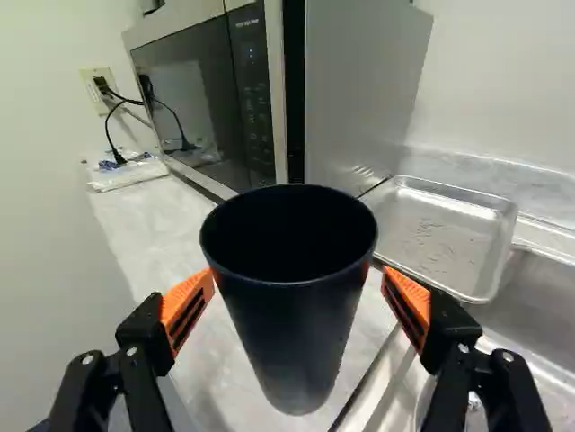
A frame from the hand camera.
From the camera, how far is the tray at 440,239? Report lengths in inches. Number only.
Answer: 14.1
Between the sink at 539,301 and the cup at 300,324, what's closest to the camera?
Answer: cup
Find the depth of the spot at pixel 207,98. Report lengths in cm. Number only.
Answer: 31.7
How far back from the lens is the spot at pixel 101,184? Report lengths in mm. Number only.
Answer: 547
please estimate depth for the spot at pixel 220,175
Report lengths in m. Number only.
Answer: 0.402
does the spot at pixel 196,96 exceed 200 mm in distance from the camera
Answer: Yes.
